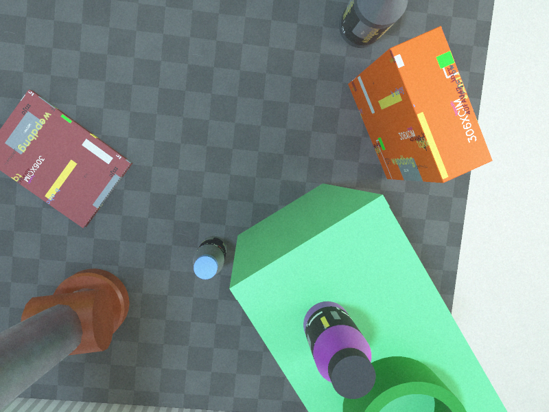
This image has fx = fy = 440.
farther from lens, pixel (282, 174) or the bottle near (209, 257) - Pixel (282, 174).
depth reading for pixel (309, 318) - 374 millimeters.
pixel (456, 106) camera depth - 491 millimeters.
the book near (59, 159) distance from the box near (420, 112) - 514 millimeters.
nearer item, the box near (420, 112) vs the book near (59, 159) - The box.
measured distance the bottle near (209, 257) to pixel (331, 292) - 218 millimeters.
